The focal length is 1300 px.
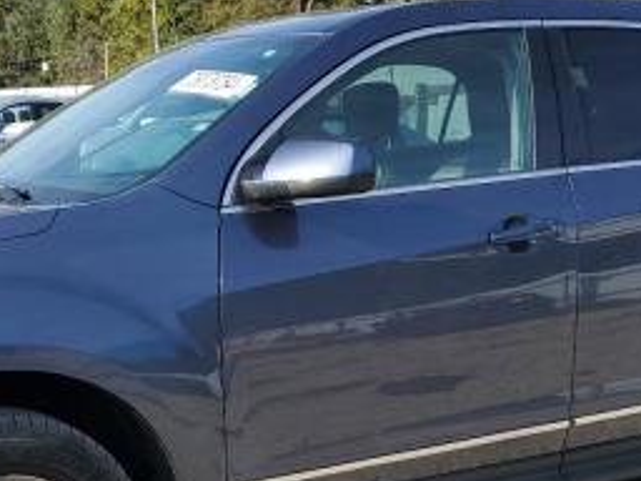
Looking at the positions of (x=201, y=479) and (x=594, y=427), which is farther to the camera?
(x=594, y=427)

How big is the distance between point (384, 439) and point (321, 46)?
1115mm

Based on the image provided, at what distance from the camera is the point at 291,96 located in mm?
3615

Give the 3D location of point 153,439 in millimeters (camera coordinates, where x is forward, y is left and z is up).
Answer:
(3265, 423, -505)

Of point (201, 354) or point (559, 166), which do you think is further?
point (559, 166)

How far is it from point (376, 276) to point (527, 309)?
1.73 ft

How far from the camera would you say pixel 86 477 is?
3.13 meters

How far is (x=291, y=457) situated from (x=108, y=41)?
7697 centimetres

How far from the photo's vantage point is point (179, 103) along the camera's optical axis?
3845 millimetres

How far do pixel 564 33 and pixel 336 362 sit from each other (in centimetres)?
137

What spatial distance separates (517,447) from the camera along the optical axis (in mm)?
3861

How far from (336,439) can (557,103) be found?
128 centimetres

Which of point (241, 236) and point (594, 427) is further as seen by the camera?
point (594, 427)

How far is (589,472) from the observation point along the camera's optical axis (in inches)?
159

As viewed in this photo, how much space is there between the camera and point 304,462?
3.46m

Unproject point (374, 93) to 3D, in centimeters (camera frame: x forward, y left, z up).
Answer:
(377, -15, 41)

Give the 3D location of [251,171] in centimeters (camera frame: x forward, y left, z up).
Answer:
(347, 18, 18)

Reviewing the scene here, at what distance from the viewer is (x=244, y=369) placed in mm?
3331

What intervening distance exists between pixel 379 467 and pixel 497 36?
136 centimetres

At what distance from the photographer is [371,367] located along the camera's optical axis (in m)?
3.52

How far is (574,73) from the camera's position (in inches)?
162
